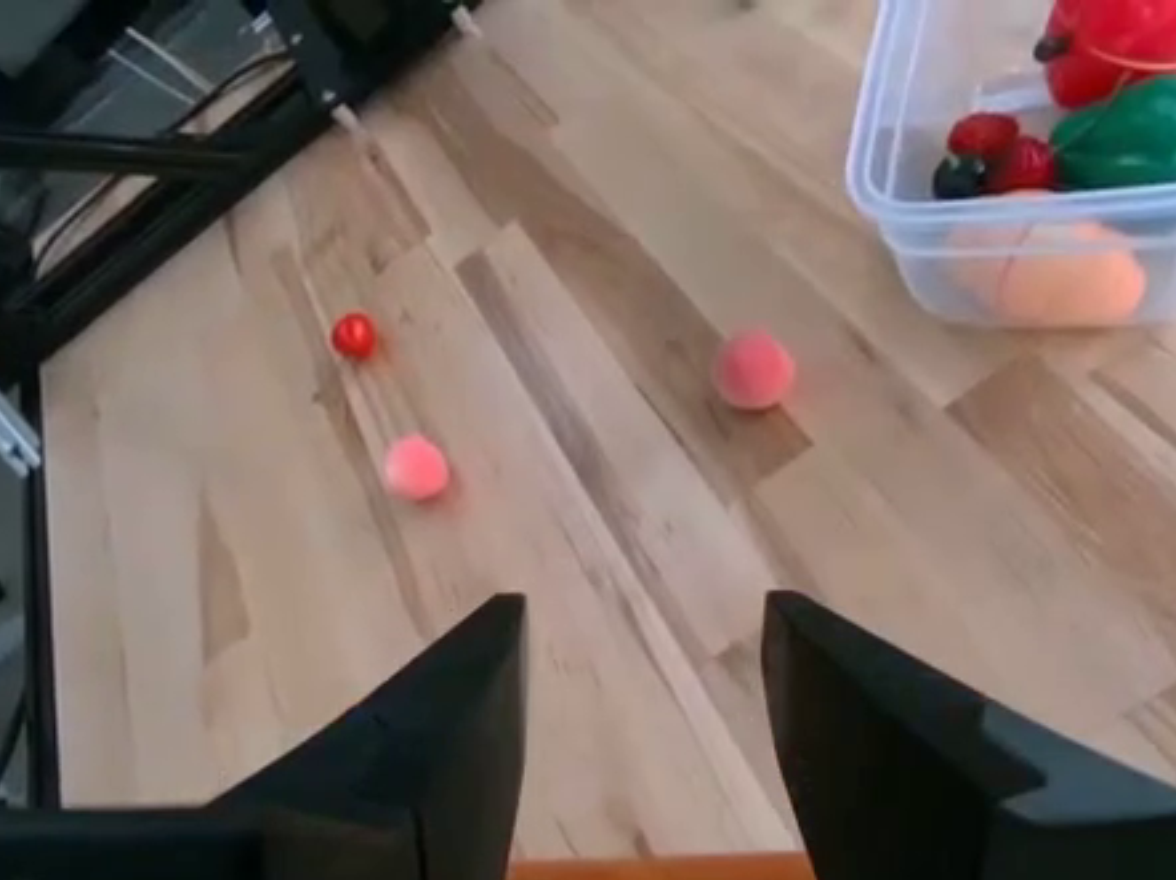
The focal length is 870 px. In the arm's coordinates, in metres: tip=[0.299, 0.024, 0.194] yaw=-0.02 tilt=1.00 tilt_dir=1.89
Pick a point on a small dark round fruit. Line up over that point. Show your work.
Small dark round fruit: at (964, 168)
Spot straight below the gripper: (921, 856)
Error right in the image ≈ 0.070 m
Error up in the image ≈ 0.240 m
Image right, in the arm's axes = (cos(yaw), sin(yaw)) = (cos(-0.02), sin(-0.02)) = (1.000, -0.020)
Image up, in the arm's axes = (-sin(yaw), cos(yaw)) = (0.020, 1.000)
Move = error right * image right + error up * image up = 0.070 * (1.000, -0.020) + 0.240 * (0.020, 1.000) = (0.075, 0.239) m
Goal = tip + move = (0.299, 0.024) + (0.075, 0.239) = (0.374, 0.263) m
Length of the move = sqrt(0.075^2 + 0.239^2) = 0.250 m
Already lined up (within 0.02 m)? 0.250 >= 0.02, so no
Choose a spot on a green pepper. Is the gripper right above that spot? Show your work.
Green pepper: at (1148, 136)
Spot straight below the gripper: (921, 856)
Error right in the image ≈ 0.123 m
Error up in the image ≈ 0.207 m
Image right, in the arm's axes = (cos(yaw), sin(yaw)) = (cos(-0.02), sin(-0.02)) = (1.000, -0.020)
Image up, in the arm's axes = (-sin(yaw), cos(yaw)) = (0.020, 1.000)
Move = error right * image right + error up * image up = 0.123 * (1.000, -0.020) + 0.207 * (0.020, 1.000) = (0.127, 0.205) m
Goal = tip + move = (0.299, 0.024) + (0.127, 0.205) = (0.426, 0.229) m
Length of the move = sqrt(0.127^2 + 0.205^2) = 0.241 m
Lined up (within 0.02 m)? 0.241 >= 0.02, so no
